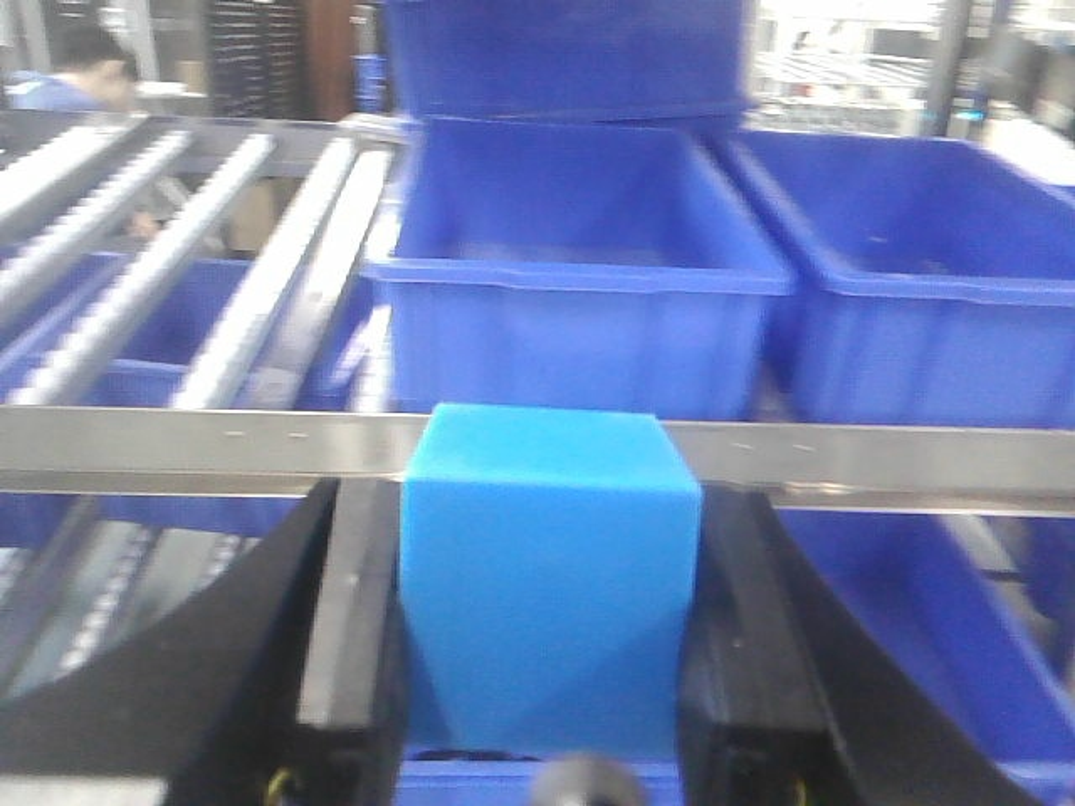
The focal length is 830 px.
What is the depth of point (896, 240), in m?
1.22
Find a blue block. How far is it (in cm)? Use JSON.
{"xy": [553, 573], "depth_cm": 10.1}
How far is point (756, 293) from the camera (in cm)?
70.1
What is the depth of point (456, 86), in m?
1.19
